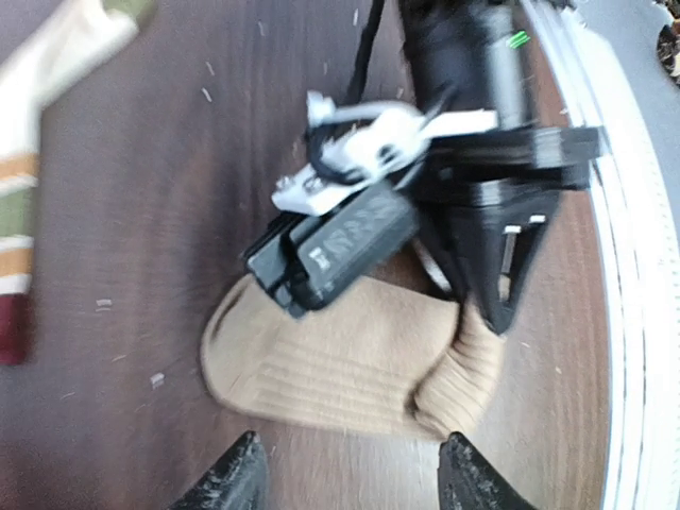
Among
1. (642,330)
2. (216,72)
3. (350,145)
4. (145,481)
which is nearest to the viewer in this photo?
(350,145)

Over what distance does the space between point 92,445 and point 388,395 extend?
0.522ft

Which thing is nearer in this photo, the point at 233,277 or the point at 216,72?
the point at 233,277

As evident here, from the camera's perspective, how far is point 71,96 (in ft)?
0.561

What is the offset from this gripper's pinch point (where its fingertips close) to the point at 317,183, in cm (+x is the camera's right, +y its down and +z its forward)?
(-1.0, -7.7, 0.9)

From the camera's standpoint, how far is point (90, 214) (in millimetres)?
161

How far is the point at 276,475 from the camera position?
154mm

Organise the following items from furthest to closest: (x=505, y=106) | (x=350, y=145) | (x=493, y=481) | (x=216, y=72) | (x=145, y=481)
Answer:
(x=216, y=72)
(x=145, y=481)
(x=505, y=106)
(x=350, y=145)
(x=493, y=481)

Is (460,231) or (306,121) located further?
(306,121)

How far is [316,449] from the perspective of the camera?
0.161 meters

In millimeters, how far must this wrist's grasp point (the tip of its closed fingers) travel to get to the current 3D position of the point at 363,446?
82

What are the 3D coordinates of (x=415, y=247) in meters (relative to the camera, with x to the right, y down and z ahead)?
(0.036, -0.010, 0.192)

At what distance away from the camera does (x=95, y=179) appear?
16.5 centimetres

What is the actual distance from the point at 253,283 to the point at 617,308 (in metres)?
0.254

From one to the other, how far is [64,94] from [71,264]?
4.90 inches

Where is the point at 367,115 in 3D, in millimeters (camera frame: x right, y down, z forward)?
(6, -48, 108)

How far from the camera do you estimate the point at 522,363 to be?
0.191 meters

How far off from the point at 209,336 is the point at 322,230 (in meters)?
0.098

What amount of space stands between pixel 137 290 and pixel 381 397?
0.444 ft

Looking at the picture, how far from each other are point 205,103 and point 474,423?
0.229m

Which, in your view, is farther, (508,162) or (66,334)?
(66,334)

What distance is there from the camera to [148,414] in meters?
0.148

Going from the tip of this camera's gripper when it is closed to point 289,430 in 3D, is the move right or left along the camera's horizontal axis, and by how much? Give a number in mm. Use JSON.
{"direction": "left", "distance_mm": 30}

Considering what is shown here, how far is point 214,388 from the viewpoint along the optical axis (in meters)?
0.158

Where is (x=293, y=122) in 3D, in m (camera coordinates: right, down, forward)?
(-0.032, -0.083, 0.194)

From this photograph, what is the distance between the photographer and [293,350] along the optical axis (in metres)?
0.169

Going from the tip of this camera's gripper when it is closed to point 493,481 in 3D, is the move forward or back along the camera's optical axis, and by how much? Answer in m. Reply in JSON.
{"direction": "back", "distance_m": 0.029}
